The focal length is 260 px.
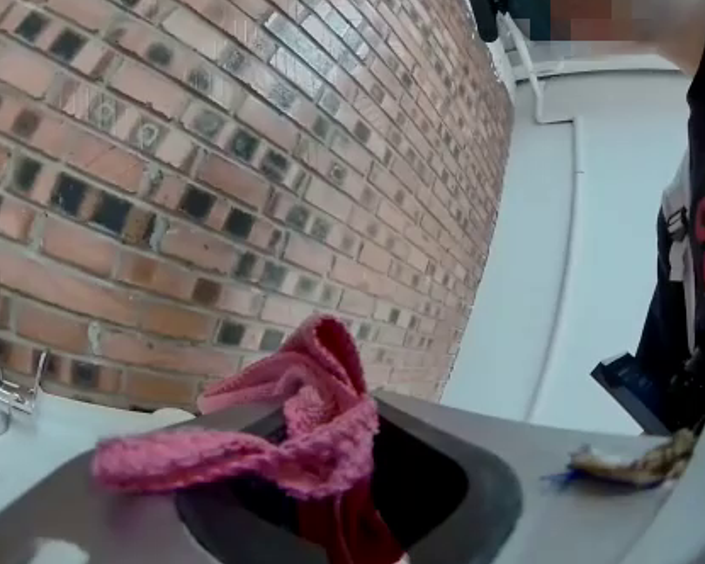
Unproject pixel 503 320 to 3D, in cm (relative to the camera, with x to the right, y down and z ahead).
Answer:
(64.7, 17.3, 100.4)

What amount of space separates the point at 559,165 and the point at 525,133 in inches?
11.33

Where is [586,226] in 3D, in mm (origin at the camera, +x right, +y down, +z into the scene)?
(987, -218, 831)

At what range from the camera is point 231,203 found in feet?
1.260

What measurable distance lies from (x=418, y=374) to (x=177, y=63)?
105.1cm

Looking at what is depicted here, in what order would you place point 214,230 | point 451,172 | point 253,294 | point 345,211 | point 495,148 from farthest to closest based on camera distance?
point 495,148, point 451,172, point 345,211, point 253,294, point 214,230

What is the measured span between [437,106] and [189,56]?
688 mm

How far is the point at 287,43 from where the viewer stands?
1.173 feet

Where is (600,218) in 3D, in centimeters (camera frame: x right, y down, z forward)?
(104.1, -25.1, 79.4)

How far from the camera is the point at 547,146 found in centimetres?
99.4

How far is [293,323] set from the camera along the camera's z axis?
1.680 ft

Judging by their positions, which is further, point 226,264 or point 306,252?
point 306,252

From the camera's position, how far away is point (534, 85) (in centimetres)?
95.3

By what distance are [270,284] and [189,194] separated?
0.206 metres

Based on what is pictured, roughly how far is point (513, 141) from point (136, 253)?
5.255 feet

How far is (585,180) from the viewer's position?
2.800ft

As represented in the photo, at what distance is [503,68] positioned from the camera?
3.238ft

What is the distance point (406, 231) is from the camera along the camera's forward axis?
27.15 inches

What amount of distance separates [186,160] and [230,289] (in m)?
0.216

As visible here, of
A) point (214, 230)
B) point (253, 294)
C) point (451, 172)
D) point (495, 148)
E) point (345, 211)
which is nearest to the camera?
point (214, 230)

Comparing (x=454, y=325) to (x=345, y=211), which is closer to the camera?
(x=345, y=211)

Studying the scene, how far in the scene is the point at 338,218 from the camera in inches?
20.90

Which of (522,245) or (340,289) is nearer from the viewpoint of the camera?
(340,289)
